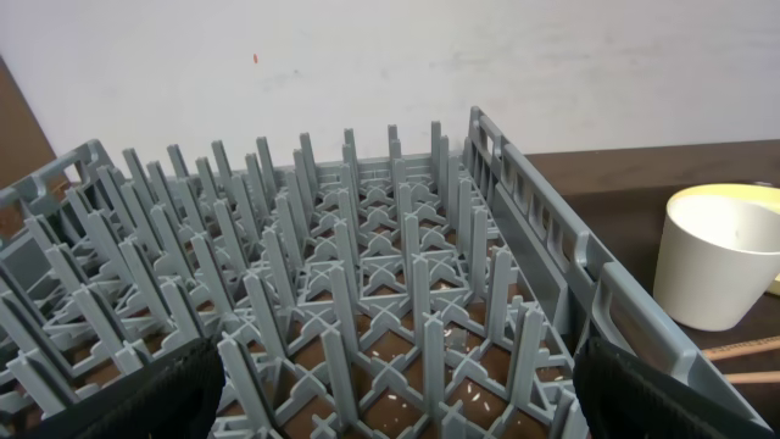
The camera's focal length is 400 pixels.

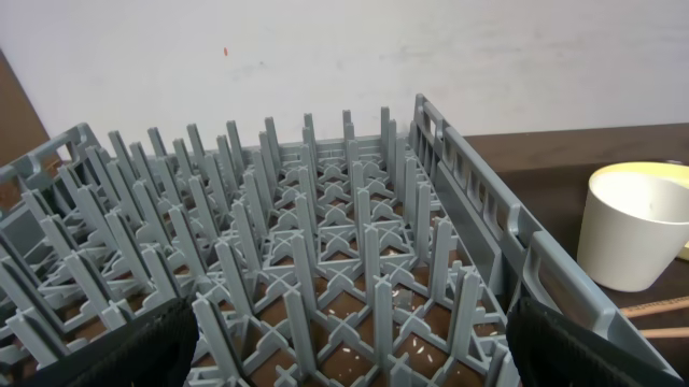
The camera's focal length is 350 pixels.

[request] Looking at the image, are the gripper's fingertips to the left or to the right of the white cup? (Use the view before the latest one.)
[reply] left
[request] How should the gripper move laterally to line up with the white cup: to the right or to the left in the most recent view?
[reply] right
